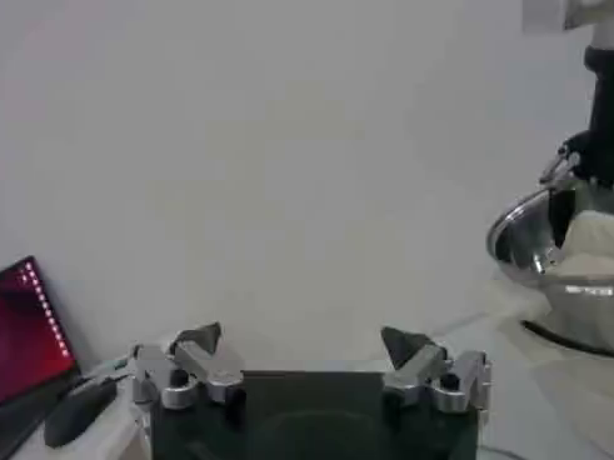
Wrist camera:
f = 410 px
the point at (448, 300) distance to camera:
28.4 in
closest between the point at (159, 313) and the point at (98, 425):
The point at (98, 425)
camera-nearest of the point at (605, 253) and the point at (0, 61):
The point at (605, 253)
the point at (296, 169) camera distance:
27.3 in
the point at (45, 279) distance from viewpoint:
30.5 in
d(the point at (605, 253), the point at (0, 61)):
37.5 in
